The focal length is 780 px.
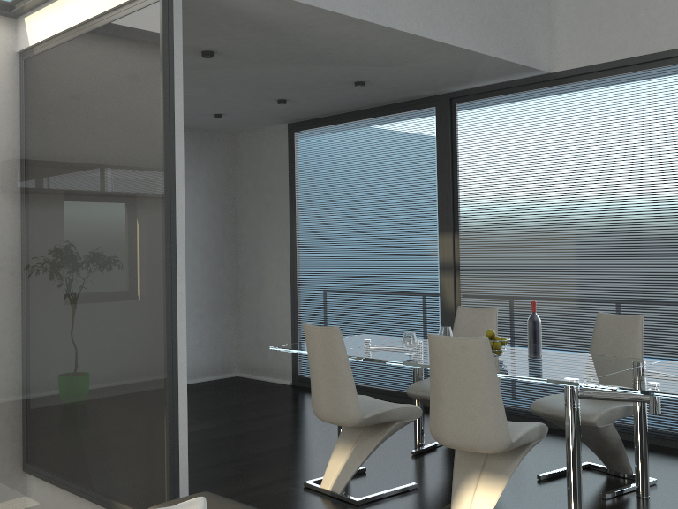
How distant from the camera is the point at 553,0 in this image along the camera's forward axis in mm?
5968

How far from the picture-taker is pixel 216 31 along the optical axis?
4623 mm

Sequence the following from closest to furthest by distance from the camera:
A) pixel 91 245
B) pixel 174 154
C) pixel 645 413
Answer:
pixel 91 245 < pixel 174 154 < pixel 645 413

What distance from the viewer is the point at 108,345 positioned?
347 cm

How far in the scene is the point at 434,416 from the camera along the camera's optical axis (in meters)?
3.93

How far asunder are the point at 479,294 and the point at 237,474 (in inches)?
104

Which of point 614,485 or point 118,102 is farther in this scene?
point 614,485

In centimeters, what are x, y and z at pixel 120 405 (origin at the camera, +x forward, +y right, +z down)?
(351, -98, 68)

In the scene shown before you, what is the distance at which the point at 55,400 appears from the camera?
130 inches

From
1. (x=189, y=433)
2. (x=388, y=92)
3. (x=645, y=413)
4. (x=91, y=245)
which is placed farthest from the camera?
(x=388, y=92)

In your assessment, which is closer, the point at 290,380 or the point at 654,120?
the point at 654,120

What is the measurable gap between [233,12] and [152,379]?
204 centimetres

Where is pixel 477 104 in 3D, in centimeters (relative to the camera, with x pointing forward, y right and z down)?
(650, 114, -124)

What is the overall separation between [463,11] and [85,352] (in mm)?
3342

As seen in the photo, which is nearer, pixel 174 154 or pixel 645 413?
pixel 174 154

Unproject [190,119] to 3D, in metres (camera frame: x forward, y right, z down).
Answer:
(7.70, -1.48, -1.34)

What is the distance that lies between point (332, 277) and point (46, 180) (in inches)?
181

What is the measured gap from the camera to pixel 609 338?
4.83m

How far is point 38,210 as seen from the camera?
3237mm

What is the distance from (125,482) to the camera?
353cm

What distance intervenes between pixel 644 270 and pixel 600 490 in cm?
173

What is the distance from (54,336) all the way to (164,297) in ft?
1.86

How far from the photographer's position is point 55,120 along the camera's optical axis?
10.8 ft
